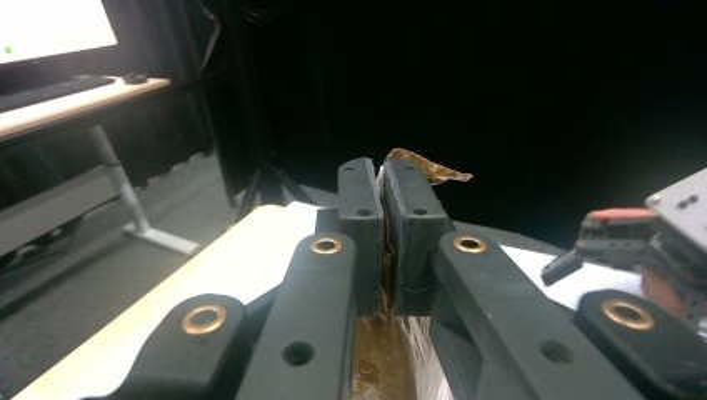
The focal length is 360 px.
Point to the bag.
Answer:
(422, 167)

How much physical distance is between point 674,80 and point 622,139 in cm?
15.9

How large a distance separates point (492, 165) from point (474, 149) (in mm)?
77

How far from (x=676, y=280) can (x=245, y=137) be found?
1.52 metres

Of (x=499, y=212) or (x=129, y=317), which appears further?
(x=499, y=212)

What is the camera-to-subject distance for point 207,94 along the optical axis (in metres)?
1.35

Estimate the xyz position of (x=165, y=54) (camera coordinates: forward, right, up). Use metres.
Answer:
(2.334, -1.220, 0.950)

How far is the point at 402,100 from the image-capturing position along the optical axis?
120.1 cm

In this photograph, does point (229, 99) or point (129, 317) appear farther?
point (229, 99)

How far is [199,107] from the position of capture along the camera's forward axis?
8.597 feet

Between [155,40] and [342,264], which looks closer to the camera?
[342,264]

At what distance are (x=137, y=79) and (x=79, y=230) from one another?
1.10 meters

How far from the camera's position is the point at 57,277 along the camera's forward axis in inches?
63.44

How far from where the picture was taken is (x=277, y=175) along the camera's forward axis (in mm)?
1683

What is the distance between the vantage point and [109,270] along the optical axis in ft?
5.32

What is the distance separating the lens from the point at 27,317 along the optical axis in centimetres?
141.1

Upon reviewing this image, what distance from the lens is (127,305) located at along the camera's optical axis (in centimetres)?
141.9

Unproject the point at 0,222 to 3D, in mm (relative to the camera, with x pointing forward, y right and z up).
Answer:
(1307, -1282, -81)
